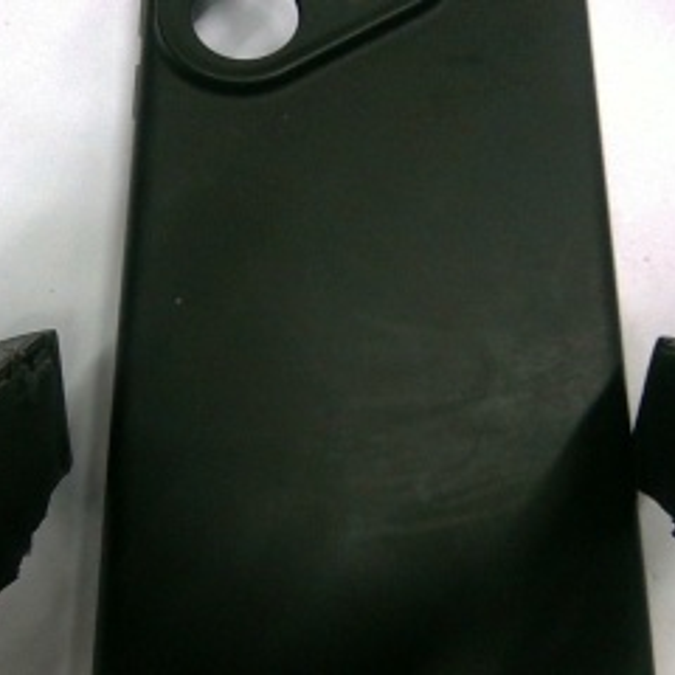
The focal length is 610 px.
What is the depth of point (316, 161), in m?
0.096
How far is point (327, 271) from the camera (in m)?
0.093
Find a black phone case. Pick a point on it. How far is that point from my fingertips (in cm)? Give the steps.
Where the fingertips would meet: at (344, 378), depth ≈ 11.4 cm
Black phone case: at (372, 485), depth ≈ 8.8 cm
Ahead = object depth - fingertip depth = 8.8 - 11.4 = -2.6 cm
Right of the fingertips ≈ 0.2 cm
Down from the fingertips ≈ 1.4 cm
Total distance = √(ahead² + right² + down²) = √((-2.6)² + 0.2² + 1.4²) = 3.0 cm
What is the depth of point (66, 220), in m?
0.104
